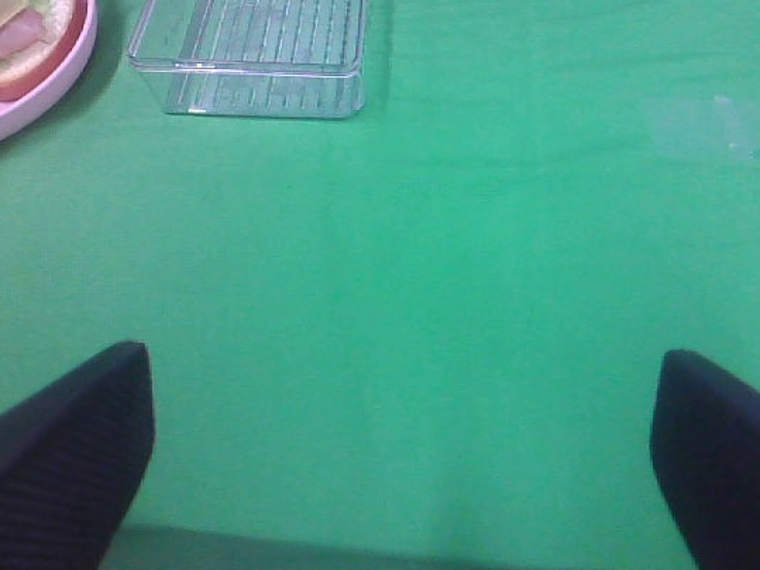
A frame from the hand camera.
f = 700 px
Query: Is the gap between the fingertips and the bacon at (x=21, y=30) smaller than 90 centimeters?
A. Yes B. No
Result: A
